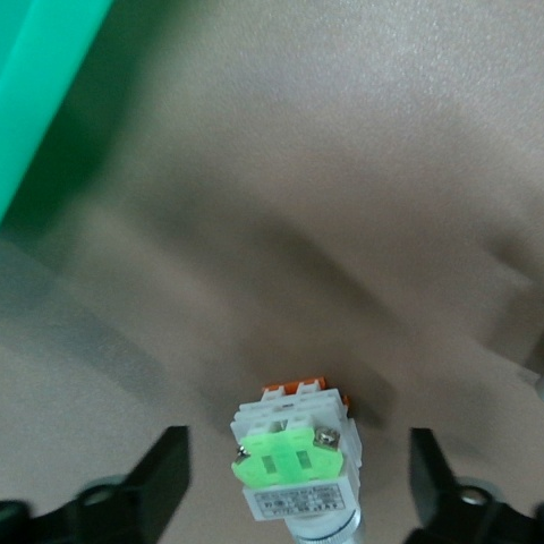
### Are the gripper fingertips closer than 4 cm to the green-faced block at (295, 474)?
yes

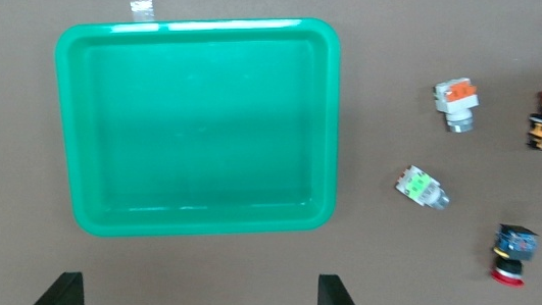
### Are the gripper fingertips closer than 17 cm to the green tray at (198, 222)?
no

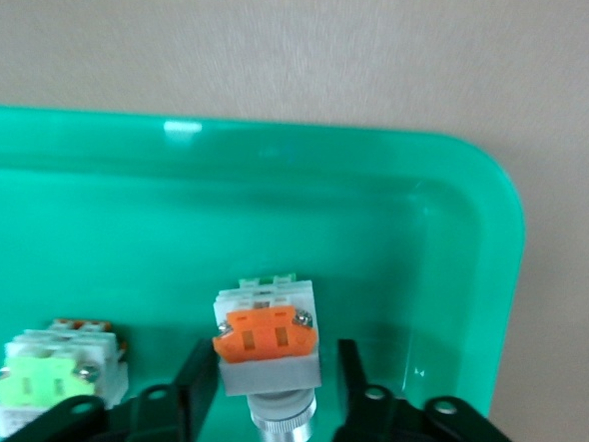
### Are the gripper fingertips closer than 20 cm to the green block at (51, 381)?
yes

